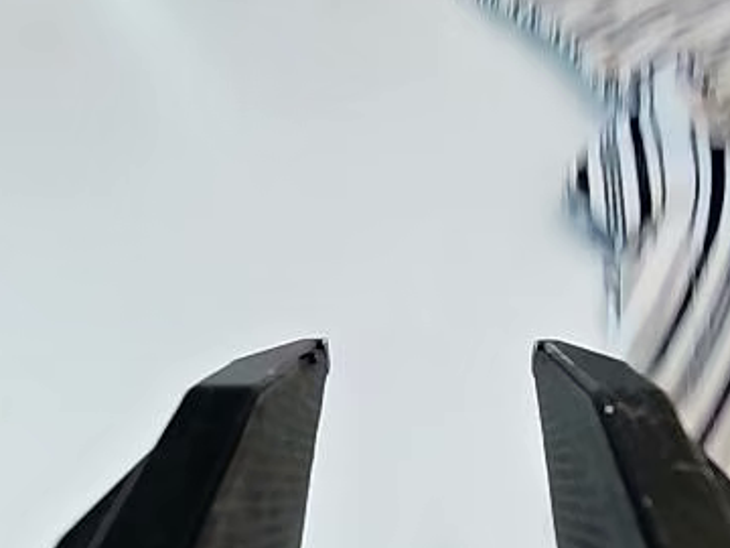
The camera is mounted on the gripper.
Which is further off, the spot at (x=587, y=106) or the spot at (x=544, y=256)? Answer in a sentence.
Of the spot at (x=587, y=106) and the spot at (x=544, y=256), the camera is farther from the spot at (x=587, y=106).

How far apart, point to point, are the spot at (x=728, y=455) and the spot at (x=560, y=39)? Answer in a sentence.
As the crow flies, the spot at (x=728, y=455) to the spot at (x=560, y=39) is 21.0 cm.

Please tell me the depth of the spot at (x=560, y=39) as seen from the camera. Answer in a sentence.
In camera coordinates, the spot at (x=560, y=39) has a depth of 28.1 cm.

